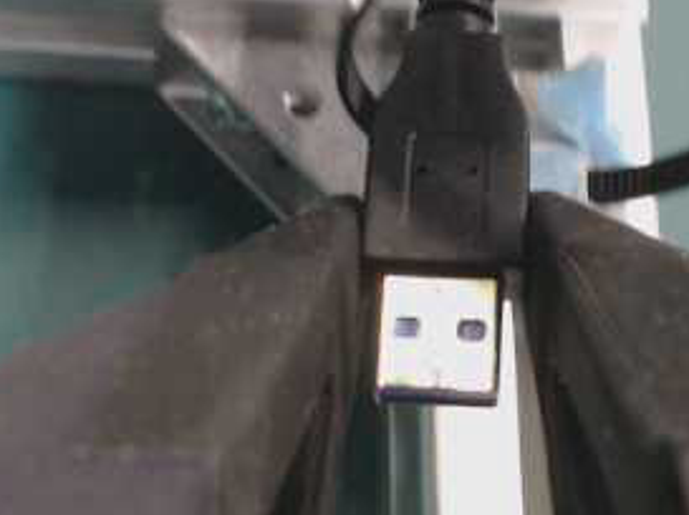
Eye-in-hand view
Prompt: Estimate the camera's range to the surface at (54,175).
Response: 209 millimetres.

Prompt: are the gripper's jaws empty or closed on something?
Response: they're closed on a connector, holding it between them.

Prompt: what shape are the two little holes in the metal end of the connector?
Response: roughly rectangular

Prompt: Let me know the depth of the usb plug at (440,230).
Response: 140 millimetres.

Prompt: Kindly provide the distance between the surface at (198,150) and the surface at (54,175).
Response: 19 millimetres.

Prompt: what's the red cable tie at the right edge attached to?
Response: it's black, not red

